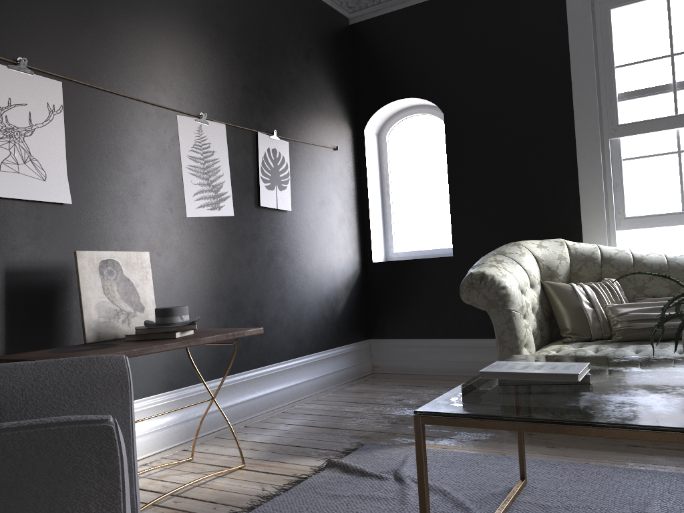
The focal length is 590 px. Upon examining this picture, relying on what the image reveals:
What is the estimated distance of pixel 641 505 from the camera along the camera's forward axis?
2.26 meters

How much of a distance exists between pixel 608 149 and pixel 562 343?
1796 mm

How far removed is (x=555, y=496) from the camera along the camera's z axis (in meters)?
2.41

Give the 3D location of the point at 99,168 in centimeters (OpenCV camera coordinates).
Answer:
(-134, -55, 327)

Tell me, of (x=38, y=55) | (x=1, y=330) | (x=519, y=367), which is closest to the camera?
(x=519, y=367)

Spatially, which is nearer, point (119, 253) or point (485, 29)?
point (119, 253)

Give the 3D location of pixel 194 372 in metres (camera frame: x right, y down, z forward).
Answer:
(-0.94, 0.67, 3.79)

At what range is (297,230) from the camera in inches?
193

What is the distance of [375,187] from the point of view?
5.97 meters

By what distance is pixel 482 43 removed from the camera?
5.23 m

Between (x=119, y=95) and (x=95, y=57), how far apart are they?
24cm

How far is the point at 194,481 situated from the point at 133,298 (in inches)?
38.0

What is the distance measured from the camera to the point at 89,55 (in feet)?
10.7

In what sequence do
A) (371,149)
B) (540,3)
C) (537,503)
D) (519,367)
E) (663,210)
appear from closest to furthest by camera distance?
(519,367), (537,503), (663,210), (540,3), (371,149)

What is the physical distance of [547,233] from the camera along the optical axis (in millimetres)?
4986

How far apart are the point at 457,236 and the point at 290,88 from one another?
1.96 metres

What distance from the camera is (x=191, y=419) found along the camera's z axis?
12.2ft

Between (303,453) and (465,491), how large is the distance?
1.04 m

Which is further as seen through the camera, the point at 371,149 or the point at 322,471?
the point at 371,149

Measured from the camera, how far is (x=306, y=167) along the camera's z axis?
5.08 meters

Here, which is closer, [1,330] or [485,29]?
[1,330]

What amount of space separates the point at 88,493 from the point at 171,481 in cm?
243

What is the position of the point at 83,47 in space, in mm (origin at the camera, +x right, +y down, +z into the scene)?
(-1410, -1208, 3234)
